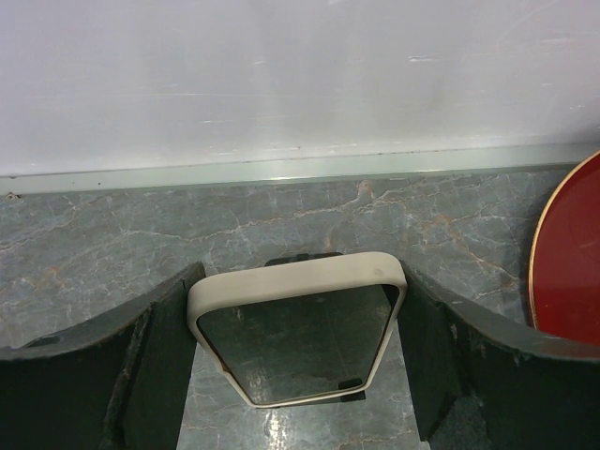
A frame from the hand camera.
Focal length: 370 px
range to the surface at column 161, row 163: 0.371 metres
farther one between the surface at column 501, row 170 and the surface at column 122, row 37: the surface at column 501, row 170
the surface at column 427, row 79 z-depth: 0.268 metres
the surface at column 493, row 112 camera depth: 0.303 metres
